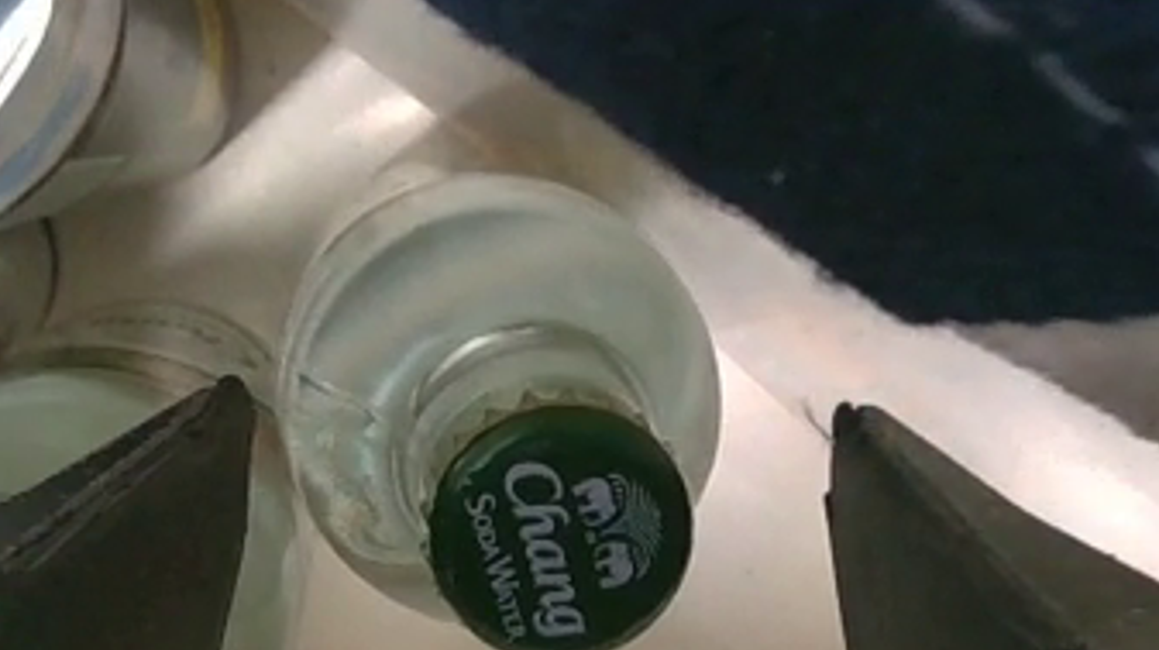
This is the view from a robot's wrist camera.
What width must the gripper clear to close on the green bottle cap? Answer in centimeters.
2.6 centimeters
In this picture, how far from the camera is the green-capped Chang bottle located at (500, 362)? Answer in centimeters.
15.2 centimeters
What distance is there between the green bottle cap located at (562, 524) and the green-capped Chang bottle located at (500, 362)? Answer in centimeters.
2.4 centimeters
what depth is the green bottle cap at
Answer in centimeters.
13.4 centimeters
